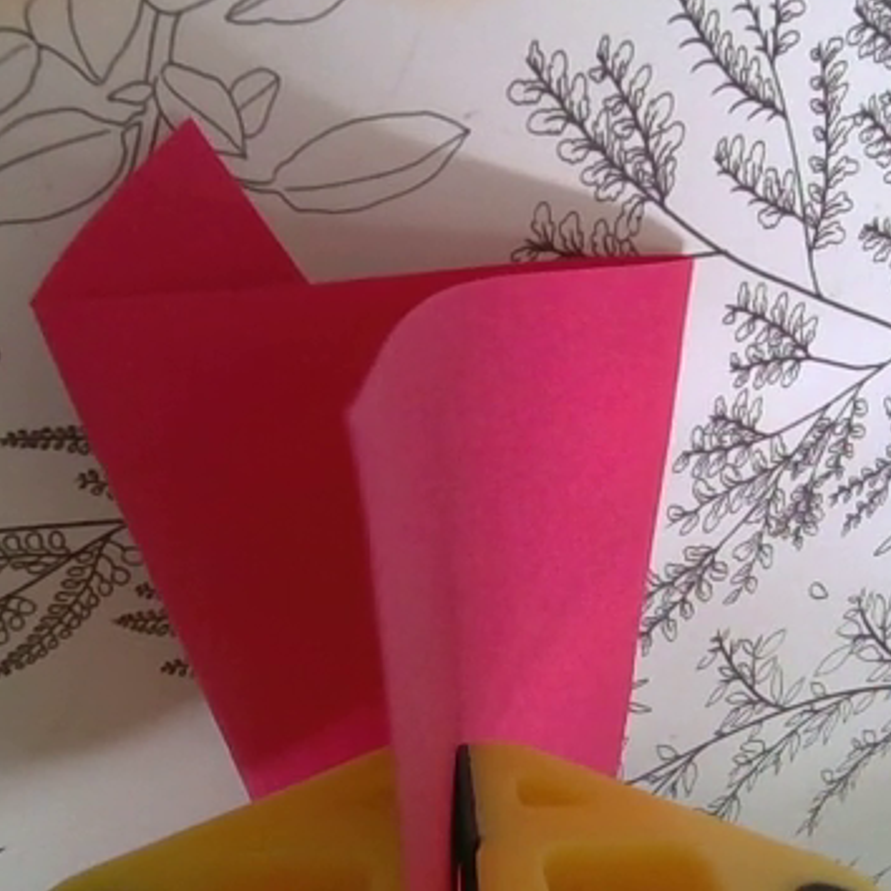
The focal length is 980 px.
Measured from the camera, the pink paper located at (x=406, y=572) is 4.1 in away.
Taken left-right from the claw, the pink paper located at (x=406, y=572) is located 0.2 in to the left.
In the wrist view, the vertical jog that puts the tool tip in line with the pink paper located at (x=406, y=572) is 0.5 in up.
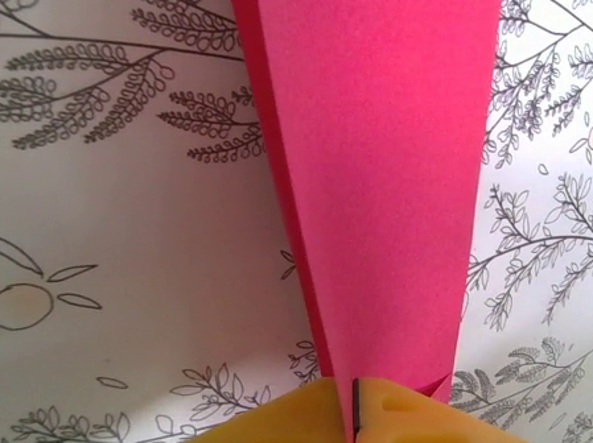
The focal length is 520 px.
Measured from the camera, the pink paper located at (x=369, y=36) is 3.9 in away.
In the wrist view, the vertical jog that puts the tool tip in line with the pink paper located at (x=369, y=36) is 2.3 in up.
